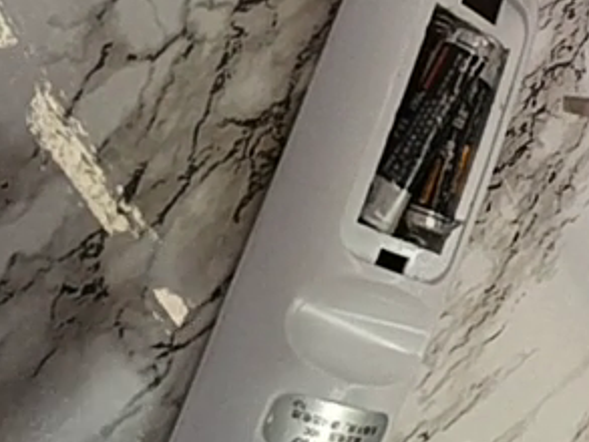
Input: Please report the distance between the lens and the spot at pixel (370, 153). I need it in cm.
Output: around 12.5 cm
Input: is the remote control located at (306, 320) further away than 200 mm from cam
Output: no
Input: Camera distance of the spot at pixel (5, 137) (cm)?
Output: around 11.4 cm
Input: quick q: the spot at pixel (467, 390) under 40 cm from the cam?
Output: yes
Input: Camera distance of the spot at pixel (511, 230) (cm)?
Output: around 16.9 cm
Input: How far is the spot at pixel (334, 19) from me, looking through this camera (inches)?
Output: around 5.4 in
